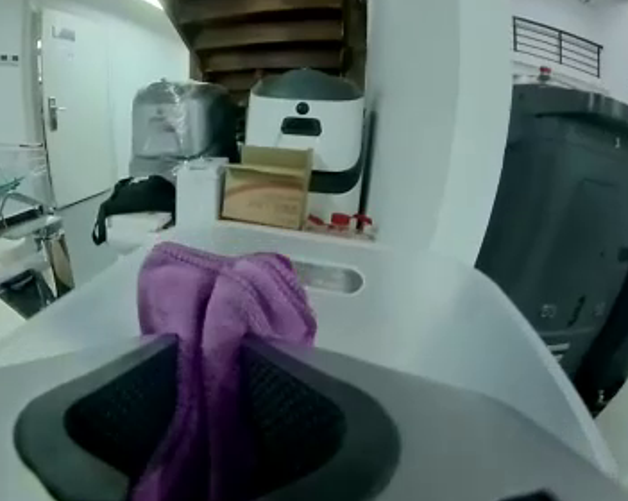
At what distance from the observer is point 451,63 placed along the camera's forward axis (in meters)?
0.404

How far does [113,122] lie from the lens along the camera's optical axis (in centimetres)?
227.0

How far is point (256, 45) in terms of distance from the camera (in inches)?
68.29

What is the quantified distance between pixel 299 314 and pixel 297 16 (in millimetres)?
2132

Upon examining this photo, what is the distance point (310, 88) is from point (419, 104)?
1.838 feet

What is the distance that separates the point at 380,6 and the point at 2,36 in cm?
275.8

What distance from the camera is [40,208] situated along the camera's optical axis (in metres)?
1.610

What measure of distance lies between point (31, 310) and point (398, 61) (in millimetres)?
1216

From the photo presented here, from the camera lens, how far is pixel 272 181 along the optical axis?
94.4 centimetres

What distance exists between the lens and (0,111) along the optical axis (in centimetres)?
97.6

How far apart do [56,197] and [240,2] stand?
7.890 ft

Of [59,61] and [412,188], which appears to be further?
[59,61]

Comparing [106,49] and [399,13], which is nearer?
[399,13]

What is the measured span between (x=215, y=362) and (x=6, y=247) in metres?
0.562

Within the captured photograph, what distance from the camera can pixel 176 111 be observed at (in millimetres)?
1121

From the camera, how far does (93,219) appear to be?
1.837 m

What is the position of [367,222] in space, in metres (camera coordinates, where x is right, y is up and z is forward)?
(0.184, 0.092, 0.965)

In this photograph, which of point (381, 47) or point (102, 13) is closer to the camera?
point (381, 47)

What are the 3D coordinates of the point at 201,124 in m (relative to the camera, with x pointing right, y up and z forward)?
(-0.554, 0.656, 1.214)

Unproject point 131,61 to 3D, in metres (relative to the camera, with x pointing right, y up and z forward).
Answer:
(-2.062, 2.305, 2.251)

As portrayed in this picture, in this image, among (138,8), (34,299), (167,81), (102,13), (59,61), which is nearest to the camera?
(34,299)

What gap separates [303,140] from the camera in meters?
1.064

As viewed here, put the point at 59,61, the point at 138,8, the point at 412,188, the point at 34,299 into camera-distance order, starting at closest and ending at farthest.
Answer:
the point at 34,299 < the point at 412,188 < the point at 59,61 < the point at 138,8
